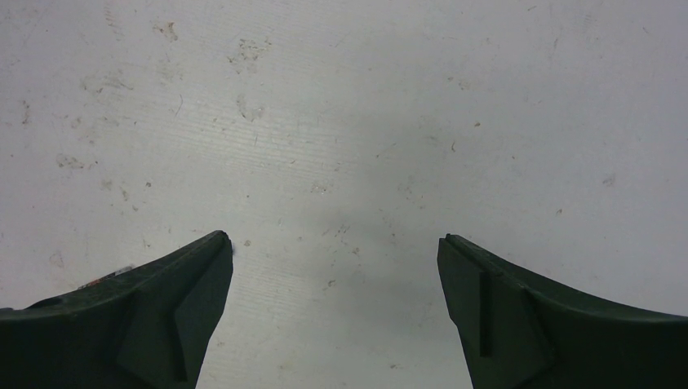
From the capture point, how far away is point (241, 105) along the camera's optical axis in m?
0.29

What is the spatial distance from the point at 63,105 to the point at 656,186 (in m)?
0.52

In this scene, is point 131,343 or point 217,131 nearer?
point 131,343

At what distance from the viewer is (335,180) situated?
11.74 inches

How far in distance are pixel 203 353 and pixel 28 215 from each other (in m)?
0.26

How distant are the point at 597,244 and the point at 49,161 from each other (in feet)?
1.55

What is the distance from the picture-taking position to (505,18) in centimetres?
30.7

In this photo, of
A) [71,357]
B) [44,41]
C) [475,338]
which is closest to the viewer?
[71,357]

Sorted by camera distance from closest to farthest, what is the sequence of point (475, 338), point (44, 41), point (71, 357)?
point (71, 357)
point (475, 338)
point (44, 41)

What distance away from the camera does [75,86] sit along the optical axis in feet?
0.93

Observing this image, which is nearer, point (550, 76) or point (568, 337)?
point (568, 337)

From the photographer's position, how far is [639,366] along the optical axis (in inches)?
2.15

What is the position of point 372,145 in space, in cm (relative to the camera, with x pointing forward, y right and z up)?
(30.0, 2.4, 4.1)

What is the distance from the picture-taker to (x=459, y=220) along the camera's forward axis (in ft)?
1.00

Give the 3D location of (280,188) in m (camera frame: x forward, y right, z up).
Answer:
(0.295, -0.053, 0.005)

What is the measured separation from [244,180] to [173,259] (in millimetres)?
192

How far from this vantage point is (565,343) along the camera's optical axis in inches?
2.69

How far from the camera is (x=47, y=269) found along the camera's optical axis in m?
0.28

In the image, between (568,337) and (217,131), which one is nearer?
(568,337)

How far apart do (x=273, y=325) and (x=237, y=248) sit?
0.07 meters

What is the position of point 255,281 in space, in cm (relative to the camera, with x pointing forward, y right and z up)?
(29.5, -7.4, -7.3)

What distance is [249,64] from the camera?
0.29 metres

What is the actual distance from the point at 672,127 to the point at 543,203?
13.9 cm
